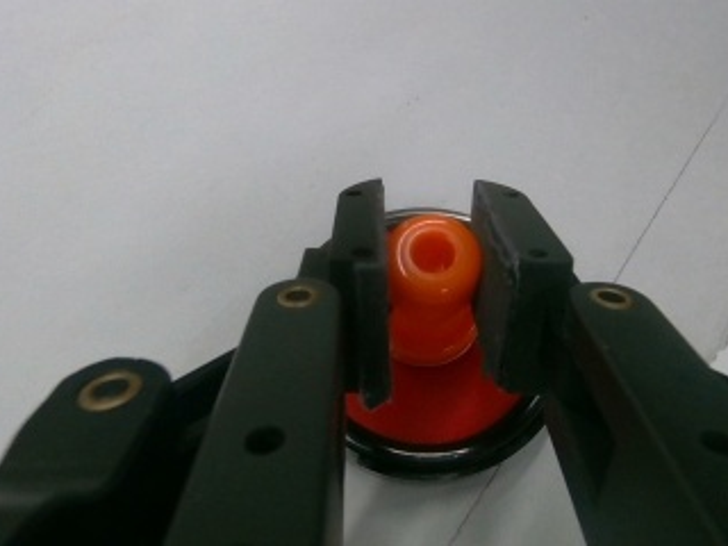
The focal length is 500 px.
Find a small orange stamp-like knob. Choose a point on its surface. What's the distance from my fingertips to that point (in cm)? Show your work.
Where the fingertips would meet: pixel (415, 251), depth ≈ 10.8 cm
Small orange stamp-like knob: pixel (431, 244), depth ≈ 9.7 cm
Forward = object depth − fingertip depth = 9.7 − 10.8 = -1.1 cm
Right of the fingertips ≈ 0.3 cm
Down from the fingertips ≈ -0.1 cm
Straight-line distance = √(forward² + right² + down²) = √((-1.1)² + 0.3² + (-0.1)²) = 1.1 cm
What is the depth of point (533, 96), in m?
0.172
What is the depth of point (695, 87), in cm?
17.2
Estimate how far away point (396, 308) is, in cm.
9.9
